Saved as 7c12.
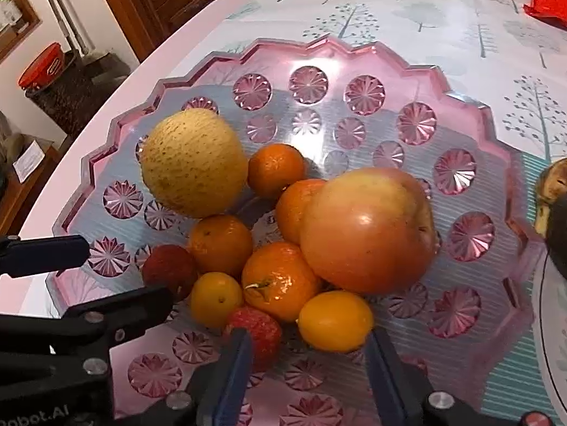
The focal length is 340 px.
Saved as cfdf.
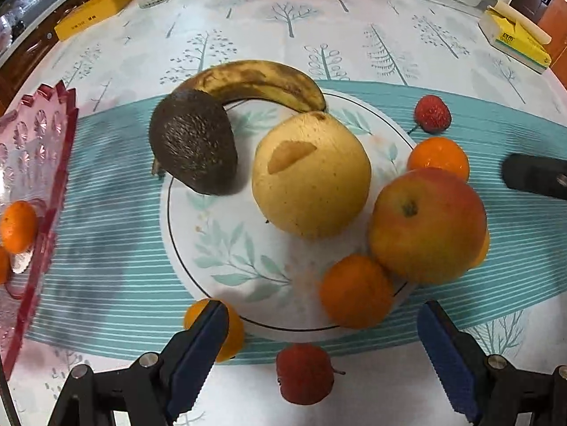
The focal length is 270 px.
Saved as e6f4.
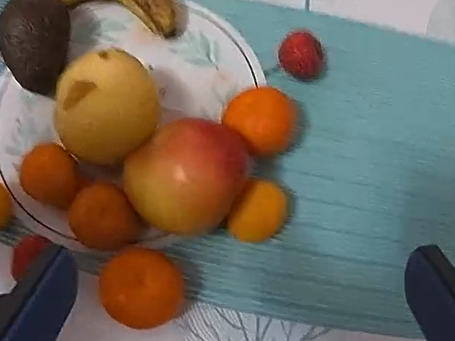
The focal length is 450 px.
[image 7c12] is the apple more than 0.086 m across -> nope
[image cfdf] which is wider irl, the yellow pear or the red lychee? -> the yellow pear
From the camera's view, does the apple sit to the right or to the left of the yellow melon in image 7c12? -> right
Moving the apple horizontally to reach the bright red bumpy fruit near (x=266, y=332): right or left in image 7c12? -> left
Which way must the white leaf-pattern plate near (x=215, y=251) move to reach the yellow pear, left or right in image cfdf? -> right
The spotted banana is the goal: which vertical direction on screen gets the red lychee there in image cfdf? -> up
